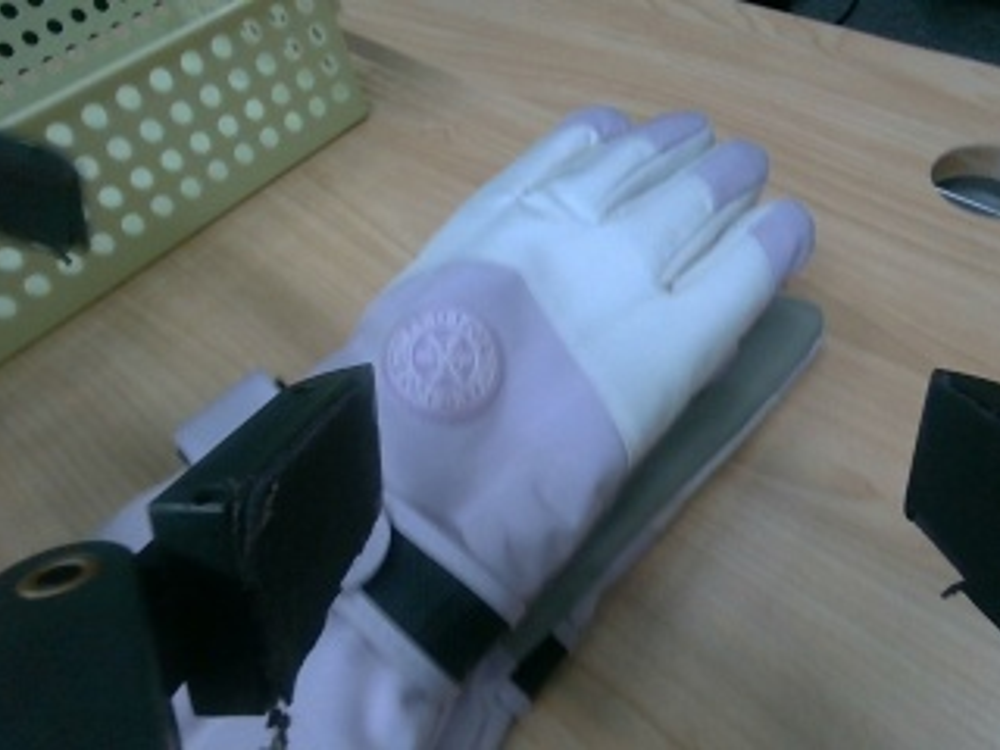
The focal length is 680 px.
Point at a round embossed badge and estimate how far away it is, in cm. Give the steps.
Position in the image: (445, 360)
Opposite edges: (382, 360), (498, 360)
Size in the image = 498 - 382 = 116 px
True size: about 2.9 cm
Distance = focal length * true size / size in the image = 680 * 2.9 / 116 = 17.0 cm
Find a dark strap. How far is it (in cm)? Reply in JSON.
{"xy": [426, 601], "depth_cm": 14.2}
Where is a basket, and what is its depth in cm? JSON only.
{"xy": [151, 142], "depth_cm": 28.8}
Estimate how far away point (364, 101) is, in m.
0.362
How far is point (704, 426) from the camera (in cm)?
21.4
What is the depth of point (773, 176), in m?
0.307
